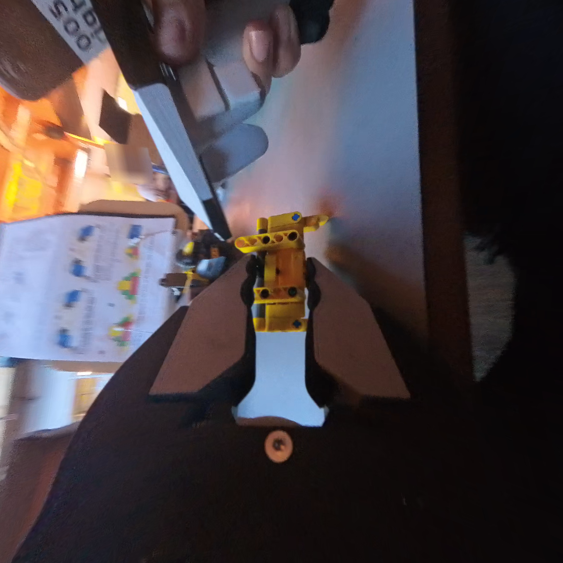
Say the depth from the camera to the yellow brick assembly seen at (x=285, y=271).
0.139 m.
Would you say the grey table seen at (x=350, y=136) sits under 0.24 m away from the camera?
Yes.
